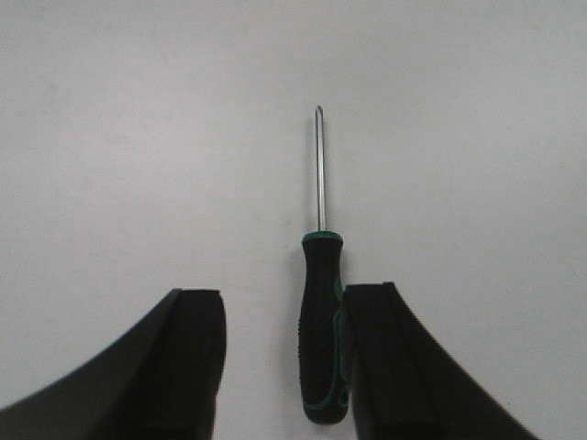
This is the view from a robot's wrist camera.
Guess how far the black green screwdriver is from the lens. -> 24.4 centimeters
